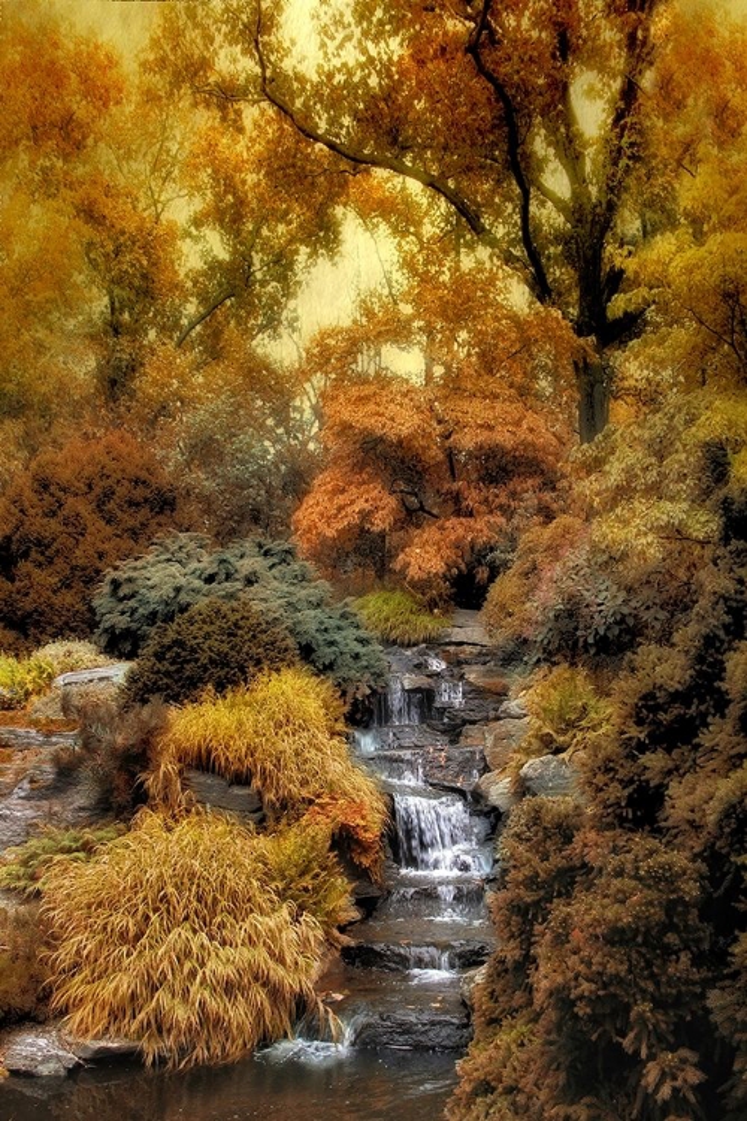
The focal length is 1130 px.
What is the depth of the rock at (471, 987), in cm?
648.4
